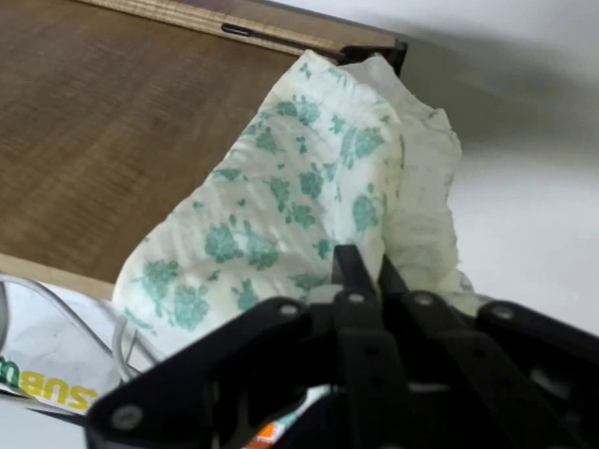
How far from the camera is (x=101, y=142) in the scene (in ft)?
0.723

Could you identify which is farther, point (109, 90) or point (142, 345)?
point (142, 345)

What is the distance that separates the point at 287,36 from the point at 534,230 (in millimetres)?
253

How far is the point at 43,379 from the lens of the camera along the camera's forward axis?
1.558ft

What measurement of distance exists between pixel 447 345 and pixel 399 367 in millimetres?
14

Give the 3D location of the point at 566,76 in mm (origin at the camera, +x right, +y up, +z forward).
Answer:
(196, 109, 367)

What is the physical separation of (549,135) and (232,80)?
250 millimetres

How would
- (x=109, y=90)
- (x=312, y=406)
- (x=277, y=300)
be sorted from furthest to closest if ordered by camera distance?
(x=109, y=90)
(x=277, y=300)
(x=312, y=406)

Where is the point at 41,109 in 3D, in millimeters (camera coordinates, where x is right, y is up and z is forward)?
(-125, 56, 229)

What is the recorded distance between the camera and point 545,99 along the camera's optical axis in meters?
0.374

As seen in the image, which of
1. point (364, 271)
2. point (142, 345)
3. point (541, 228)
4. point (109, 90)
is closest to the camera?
point (364, 271)

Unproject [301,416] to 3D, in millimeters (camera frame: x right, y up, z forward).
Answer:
(0, -36, 90)

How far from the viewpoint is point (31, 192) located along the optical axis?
0.189 m

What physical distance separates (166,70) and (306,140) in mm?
134

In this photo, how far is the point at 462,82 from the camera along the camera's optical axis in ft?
1.223

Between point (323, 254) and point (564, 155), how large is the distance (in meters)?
0.303

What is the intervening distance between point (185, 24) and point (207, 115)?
0.109 metres

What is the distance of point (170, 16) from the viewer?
32.5 cm

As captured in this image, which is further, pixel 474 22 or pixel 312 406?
pixel 474 22

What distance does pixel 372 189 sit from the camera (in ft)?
0.524

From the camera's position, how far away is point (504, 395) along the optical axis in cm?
8.7

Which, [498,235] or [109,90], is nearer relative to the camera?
[109,90]

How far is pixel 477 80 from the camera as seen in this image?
372mm
